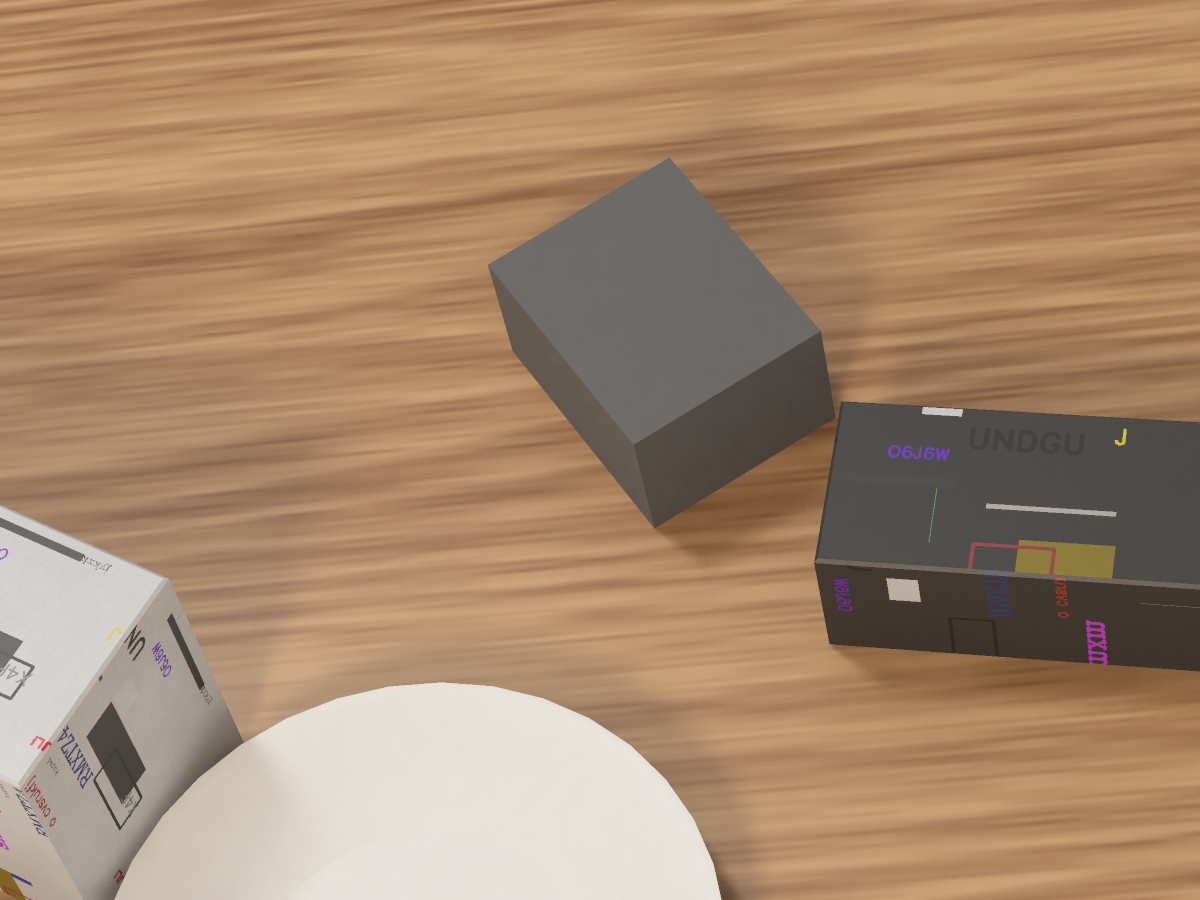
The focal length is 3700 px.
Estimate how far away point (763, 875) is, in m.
0.834
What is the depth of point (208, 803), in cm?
84.7
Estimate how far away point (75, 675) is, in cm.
80.2
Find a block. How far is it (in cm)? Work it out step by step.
Position in the image: (664, 341)
Edge pixels: (568, 217), (762, 461)
Size in pixels = sqrt((762 - 568)**2 + (461 - 217)**2) = 312 px
True size ~ 7.6 cm
Distance from the camera = focal length * true size / size in pixels = 3700 * 7.6 / 312 = 90.1 cm
